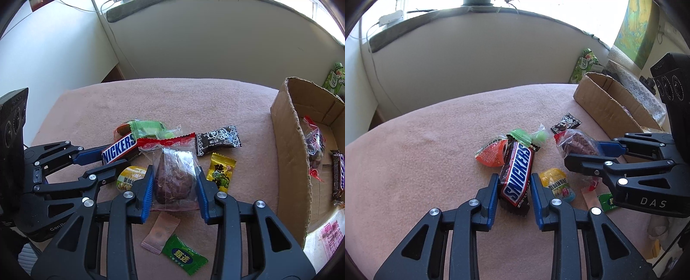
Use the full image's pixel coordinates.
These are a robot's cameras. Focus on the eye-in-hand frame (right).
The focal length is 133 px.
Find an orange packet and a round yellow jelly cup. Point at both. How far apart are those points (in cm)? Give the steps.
Orange packet: at (491, 154), depth ≈ 12.9 cm
Round yellow jelly cup: at (557, 184), depth ≈ 12.0 cm
Offset across the image ≈ 7.0 cm
Depth offset = 12.9 − 12.0 = 0.9 cm
Total distance = √(offset across the image² + depth offset²) = √(7.0² + 0.9²) = 7.1 cm
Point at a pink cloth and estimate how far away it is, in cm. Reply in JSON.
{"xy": [431, 133], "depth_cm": 14.9}
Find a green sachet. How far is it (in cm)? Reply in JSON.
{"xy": [521, 137], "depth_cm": 13.3}
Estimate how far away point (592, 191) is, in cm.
13.5
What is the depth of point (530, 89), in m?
0.238
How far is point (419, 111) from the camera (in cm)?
16.9
